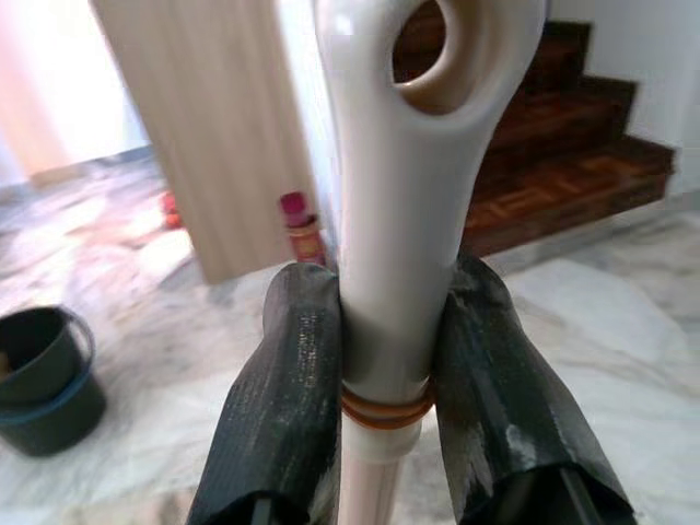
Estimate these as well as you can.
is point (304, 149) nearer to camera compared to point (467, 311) nope
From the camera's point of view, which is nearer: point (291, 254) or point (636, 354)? point (636, 354)
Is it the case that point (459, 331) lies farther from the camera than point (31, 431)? nope
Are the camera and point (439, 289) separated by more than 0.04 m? yep
